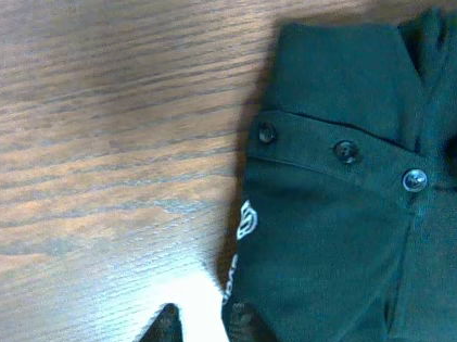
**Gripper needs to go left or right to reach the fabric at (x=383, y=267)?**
I'm going with right.

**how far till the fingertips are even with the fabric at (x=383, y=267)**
8.5 cm forward.

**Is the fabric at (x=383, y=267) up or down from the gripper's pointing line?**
Shift down.

